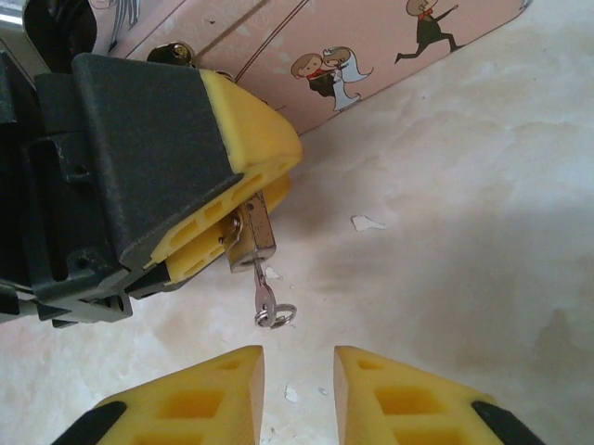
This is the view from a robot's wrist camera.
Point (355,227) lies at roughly 15.7cm from the camera.
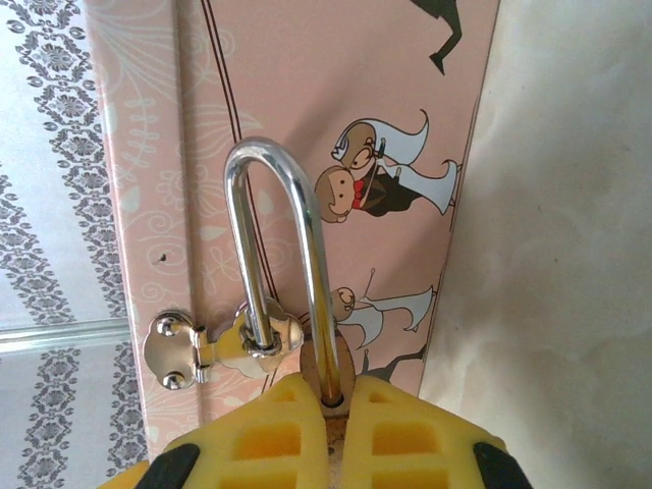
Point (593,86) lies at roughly 7.3cm from the camera.
